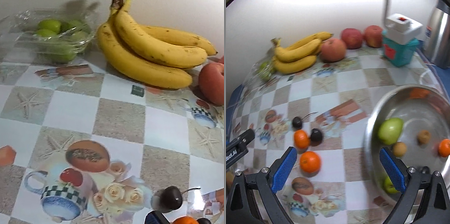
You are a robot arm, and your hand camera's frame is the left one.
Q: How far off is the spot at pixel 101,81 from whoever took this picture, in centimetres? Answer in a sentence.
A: The range from the camera to the spot at pixel 101,81 is 30.6 centimetres.
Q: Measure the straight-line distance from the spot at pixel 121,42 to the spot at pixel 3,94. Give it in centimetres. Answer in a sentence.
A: In the real scene, the spot at pixel 121,42 and the spot at pixel 3,94 are separated by 20.5 centimetres, point to point.
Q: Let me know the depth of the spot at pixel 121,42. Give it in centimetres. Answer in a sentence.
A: From the viewpoint of this photo, the spot at pixel 121,42 is 30.6 centimetres away.
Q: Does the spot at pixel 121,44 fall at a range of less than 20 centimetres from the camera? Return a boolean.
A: false
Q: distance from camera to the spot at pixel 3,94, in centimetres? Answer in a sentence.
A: The distance from the camera to the spot at pixel 3,94 is 26.8 centimetres.
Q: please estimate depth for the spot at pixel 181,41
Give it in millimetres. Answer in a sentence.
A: The range from the camera to the spot at pixel 181,41 is 314 millimetres.
